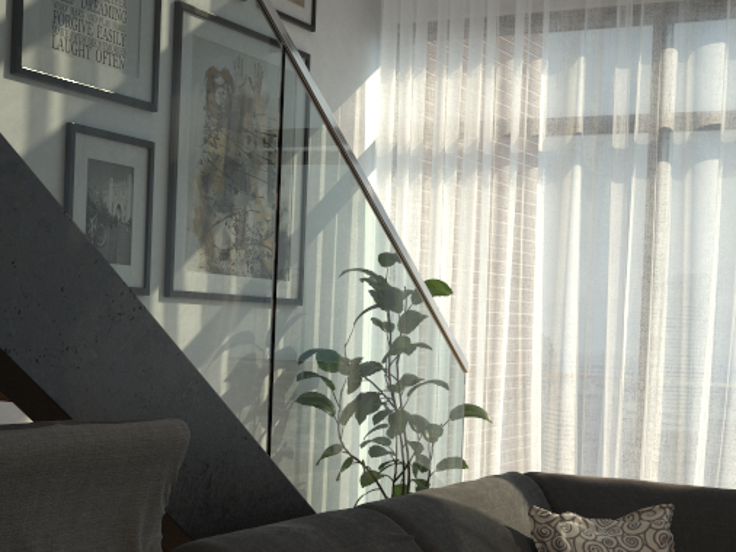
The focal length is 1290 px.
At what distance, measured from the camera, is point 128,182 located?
2.37m

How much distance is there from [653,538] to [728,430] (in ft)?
6.15

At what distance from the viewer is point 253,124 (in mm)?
2735

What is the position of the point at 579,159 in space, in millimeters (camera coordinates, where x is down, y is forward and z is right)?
(-468, 5230, 854)

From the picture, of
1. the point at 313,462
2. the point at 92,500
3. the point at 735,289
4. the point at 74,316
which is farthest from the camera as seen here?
the point at 735,289

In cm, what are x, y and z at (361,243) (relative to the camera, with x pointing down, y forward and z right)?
(-8, 316, -2)

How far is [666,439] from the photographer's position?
15.9 ft

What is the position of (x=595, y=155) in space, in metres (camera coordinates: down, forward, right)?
(-0.48, 5.16, 0.91)

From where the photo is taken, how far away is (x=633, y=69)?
5159mm

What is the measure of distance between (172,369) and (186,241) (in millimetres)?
266

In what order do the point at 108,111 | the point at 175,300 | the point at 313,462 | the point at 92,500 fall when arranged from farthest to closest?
the point at 313,462 → the point at 175,300 → the point at 108,111 → the point at 92,500

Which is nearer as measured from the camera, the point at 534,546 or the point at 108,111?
the point at 108,111

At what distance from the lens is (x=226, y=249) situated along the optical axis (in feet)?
8.69

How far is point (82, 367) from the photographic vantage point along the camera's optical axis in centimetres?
220

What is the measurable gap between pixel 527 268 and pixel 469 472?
88cm

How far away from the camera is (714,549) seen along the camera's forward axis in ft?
10.4

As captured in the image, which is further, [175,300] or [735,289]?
[735,289]

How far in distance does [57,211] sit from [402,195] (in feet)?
11.1

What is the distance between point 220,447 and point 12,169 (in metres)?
0.77

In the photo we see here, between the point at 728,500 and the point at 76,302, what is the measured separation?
1.87 metres

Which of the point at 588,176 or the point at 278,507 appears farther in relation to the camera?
the point at 588,176

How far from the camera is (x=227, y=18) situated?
265 centimetres

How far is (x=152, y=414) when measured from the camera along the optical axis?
2.37 m
